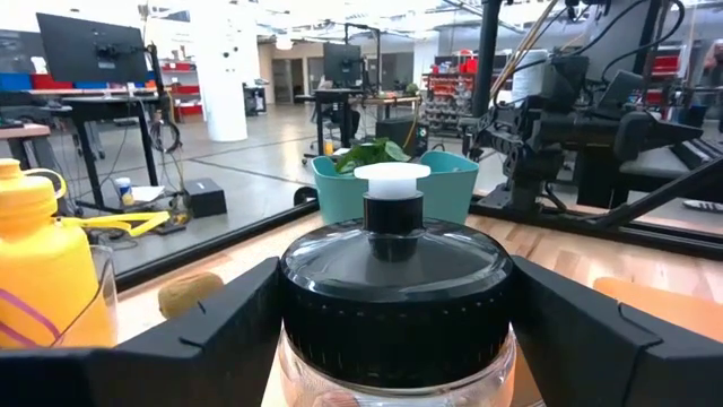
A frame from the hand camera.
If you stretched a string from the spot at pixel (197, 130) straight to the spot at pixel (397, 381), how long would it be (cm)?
about 695.7 cm
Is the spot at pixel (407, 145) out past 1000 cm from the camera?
no
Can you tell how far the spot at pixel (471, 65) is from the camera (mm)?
about 6192 mm
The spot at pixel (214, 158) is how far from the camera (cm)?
about 511.6 cm
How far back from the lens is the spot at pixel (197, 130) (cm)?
about 626.3 cm
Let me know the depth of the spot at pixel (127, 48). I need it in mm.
about 3179 mm
